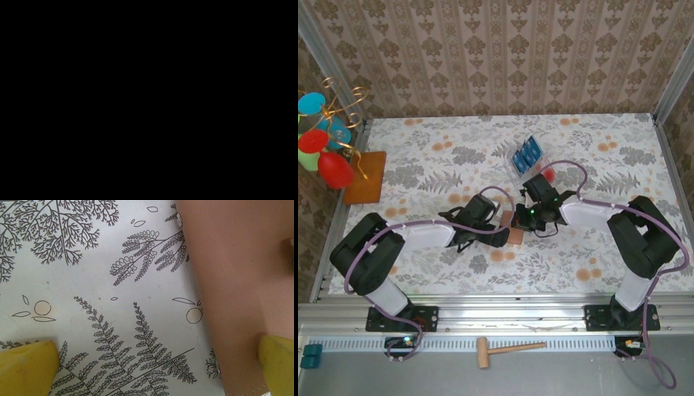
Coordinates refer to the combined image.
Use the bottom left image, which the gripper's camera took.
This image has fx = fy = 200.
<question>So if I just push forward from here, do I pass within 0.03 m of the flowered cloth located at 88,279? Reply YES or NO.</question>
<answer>NO</answer>
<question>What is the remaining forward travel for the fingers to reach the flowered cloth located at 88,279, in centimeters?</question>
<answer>1.8</answer>
